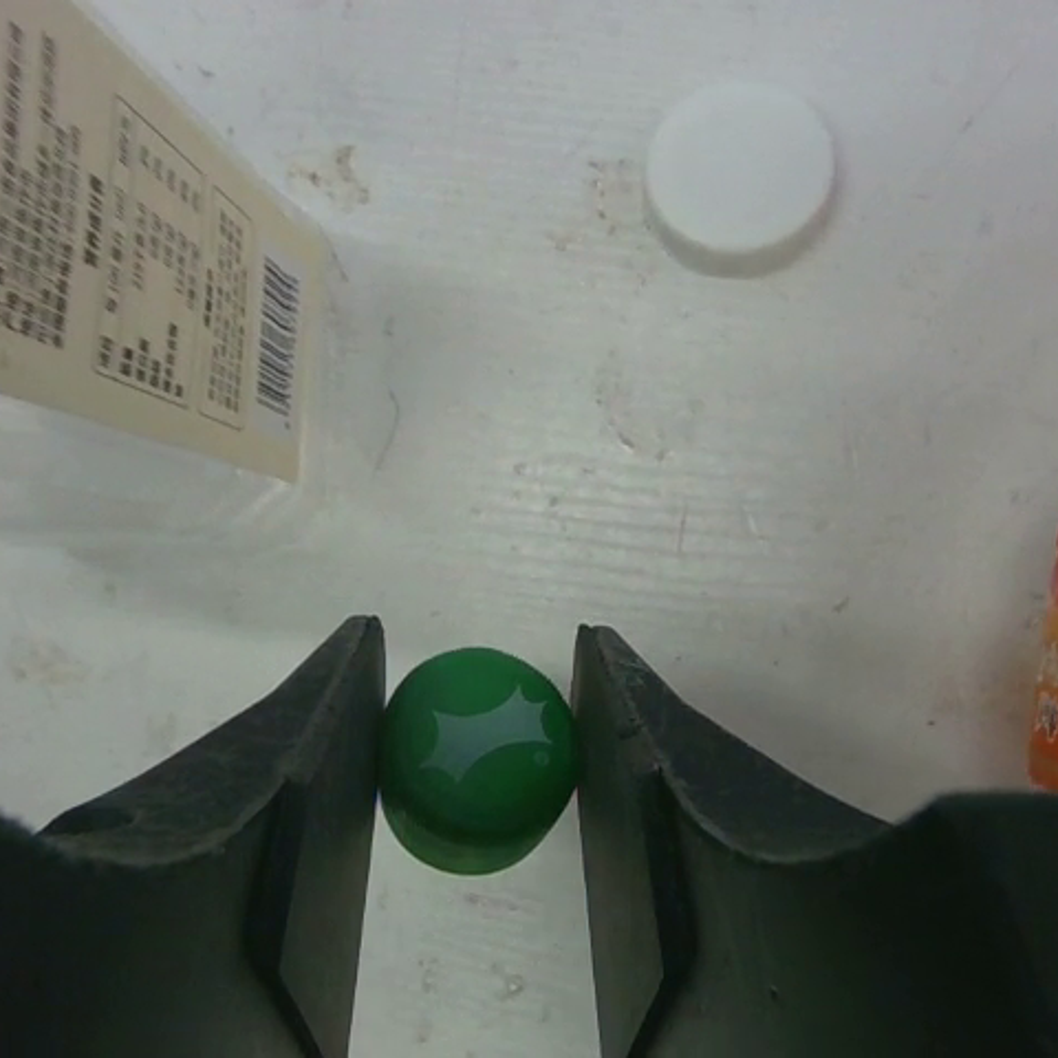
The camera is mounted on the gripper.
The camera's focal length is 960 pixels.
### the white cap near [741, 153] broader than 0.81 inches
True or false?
true

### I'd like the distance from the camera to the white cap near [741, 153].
7.8 inches

